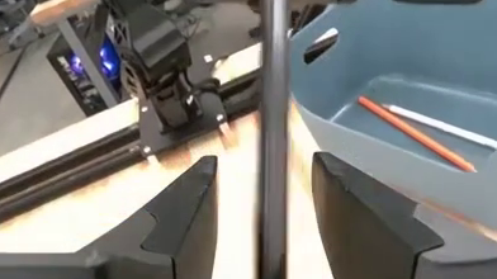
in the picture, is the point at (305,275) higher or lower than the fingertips lower
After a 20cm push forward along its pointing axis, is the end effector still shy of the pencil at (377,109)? yes
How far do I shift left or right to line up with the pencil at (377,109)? right by 16.6cm
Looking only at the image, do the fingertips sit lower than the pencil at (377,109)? yes
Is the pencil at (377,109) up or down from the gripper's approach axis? down
